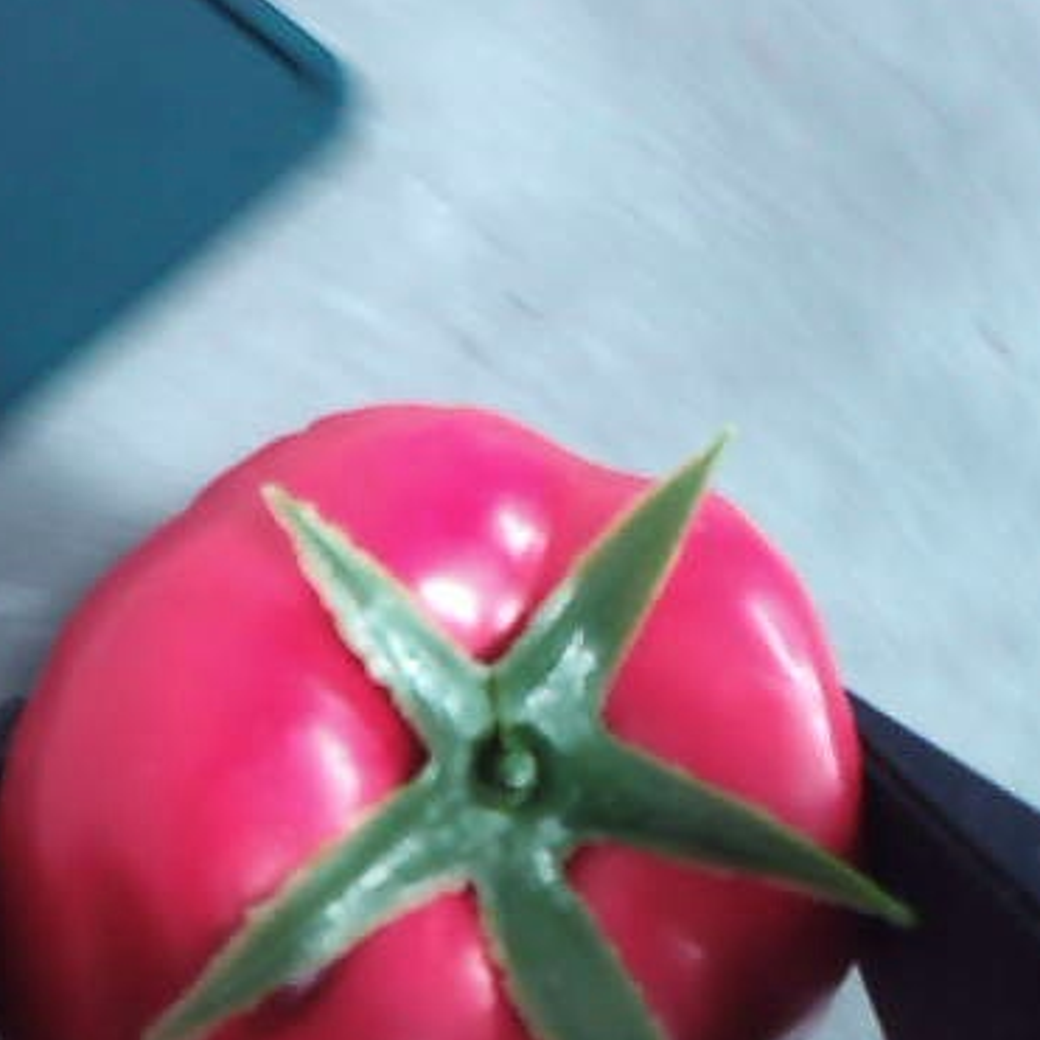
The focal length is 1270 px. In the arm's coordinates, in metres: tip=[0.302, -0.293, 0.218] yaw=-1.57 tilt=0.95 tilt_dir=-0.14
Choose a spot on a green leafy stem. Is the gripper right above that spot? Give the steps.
Green leafy stem: pixel (500, 766)
Spot straight below the gripper: (440, 727)
Error right in the image: about 0.000 m
Error up in the image: about -0.010 m
Image right, in the arm's axes = (cos(yaw), sin(yaw)) = (cos(-1.57), sin(-1.57)) = (0.001, -1.000)
Image up, in the arm's axes = (-sin(yaw), cos(yaw)) = (1.000, 0.001)
Move = error right * image right + error up * image up = 0.000 * (0.001, -1.000) + (-0.010) * (1.000, 0.001) = (-0.010, 0.000) m
Goal = tip + move = (0.302, -0.293) + (-0.010, 0.000) = (0.292, -0.293) m
Length of the move = sqrt((-0.010)^2 + 0.000^2) = 0.010 m
Lined up (within 0.02 m)? 0.010 < 0.02, so yes
